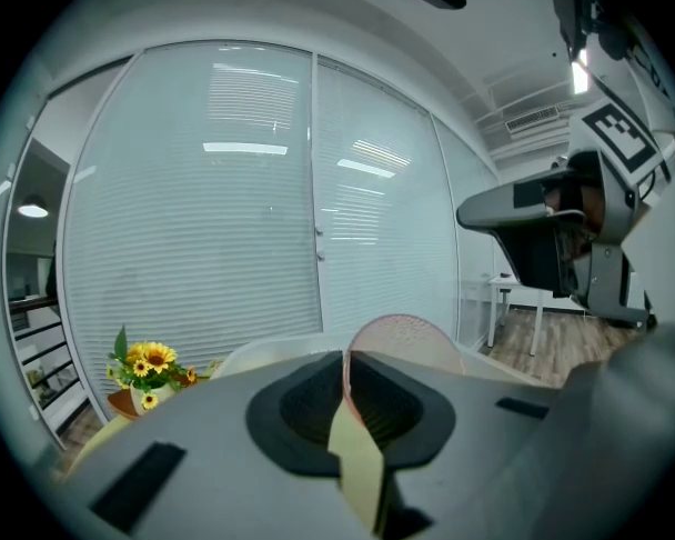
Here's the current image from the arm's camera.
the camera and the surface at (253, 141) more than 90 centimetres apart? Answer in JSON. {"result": false}
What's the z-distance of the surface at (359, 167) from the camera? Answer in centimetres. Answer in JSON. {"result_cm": 66.7}
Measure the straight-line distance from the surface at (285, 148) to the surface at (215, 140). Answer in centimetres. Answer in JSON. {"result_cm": 24.7}
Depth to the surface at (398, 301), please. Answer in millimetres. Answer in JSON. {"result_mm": 778}
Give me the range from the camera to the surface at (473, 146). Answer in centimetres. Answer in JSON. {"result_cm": 131.3}
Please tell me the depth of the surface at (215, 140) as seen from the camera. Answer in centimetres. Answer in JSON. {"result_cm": 40.8}
